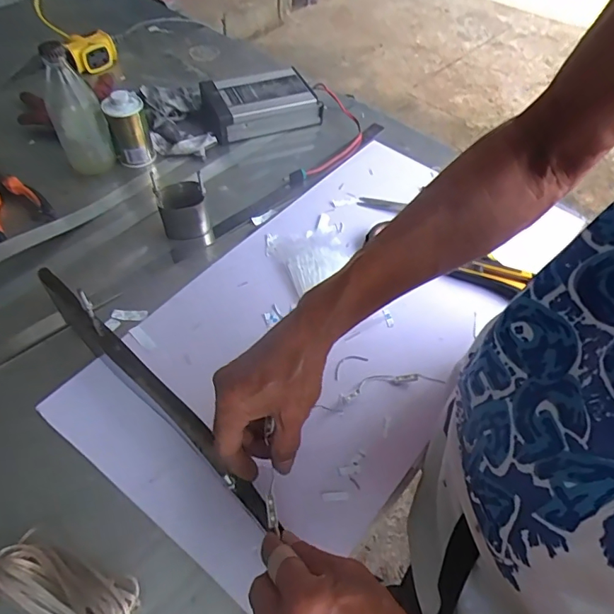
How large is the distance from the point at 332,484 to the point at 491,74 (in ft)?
8.77

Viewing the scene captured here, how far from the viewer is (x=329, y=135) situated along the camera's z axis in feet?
2.69

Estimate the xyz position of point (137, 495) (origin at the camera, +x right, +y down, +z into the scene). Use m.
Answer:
(-0.155, 0.173, 0.425)

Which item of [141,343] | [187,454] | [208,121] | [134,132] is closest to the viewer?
[187,454]

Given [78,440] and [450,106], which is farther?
[450,106]

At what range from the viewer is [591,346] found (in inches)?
9.51

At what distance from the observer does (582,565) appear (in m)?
0.23

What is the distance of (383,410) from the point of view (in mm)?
481

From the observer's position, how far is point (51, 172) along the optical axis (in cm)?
70.2

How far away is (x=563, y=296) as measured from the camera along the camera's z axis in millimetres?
248

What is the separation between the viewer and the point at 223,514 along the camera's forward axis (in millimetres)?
418

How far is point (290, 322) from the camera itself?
36.1cm

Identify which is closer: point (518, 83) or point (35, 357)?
point (35, 357)

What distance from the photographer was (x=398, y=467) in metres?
0.45

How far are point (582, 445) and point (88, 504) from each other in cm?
39.7

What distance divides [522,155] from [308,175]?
0.38 m

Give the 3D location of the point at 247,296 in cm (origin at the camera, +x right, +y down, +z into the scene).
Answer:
(-7.1, -1.3, 56.1)

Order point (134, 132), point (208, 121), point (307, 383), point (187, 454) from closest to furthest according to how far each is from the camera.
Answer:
point (307, 383)
point (187, 454)
point (134, 132)
point (208, 121)

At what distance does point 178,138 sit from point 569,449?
2.396ft

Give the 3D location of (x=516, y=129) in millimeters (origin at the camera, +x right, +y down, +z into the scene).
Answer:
(160, -136, 354)

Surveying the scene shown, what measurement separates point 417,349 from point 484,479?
0.816ft

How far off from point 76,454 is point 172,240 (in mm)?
298

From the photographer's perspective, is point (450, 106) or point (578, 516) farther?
point (450, 106)
